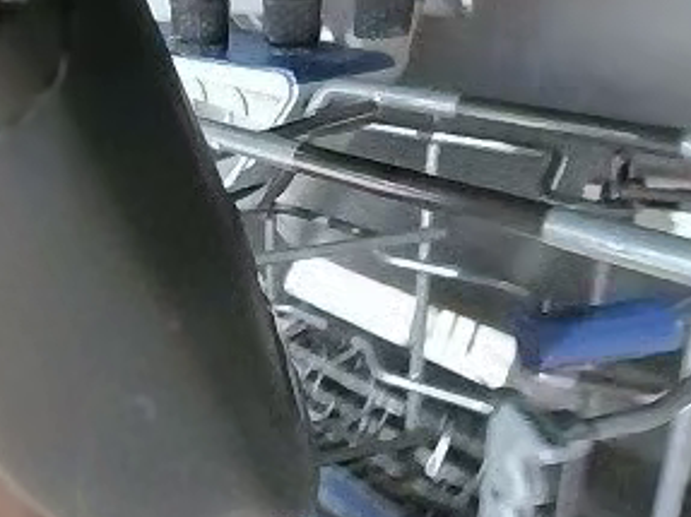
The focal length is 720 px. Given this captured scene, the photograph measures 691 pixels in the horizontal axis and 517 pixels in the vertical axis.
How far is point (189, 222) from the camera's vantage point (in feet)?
0.21

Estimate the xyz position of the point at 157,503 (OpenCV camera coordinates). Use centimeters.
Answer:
(-1.9, 2.5, 7.5)

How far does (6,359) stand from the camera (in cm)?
6.0

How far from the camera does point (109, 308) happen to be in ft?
0.20

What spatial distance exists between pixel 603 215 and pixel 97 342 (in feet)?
0.29

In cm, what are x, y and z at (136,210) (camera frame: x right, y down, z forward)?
(-1.7, -0.4, 5.9)

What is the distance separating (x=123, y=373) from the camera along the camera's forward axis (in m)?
0.06

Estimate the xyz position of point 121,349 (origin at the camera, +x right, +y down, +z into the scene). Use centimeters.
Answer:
(-2.0, 0.8, 6.3)

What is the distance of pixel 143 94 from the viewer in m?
0.06

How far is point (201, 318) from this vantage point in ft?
0.22

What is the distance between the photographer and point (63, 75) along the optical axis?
51 mm

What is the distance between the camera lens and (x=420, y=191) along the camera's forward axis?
14.1 cm

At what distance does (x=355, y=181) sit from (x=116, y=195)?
9.2 centimetres

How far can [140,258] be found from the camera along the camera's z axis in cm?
6.0
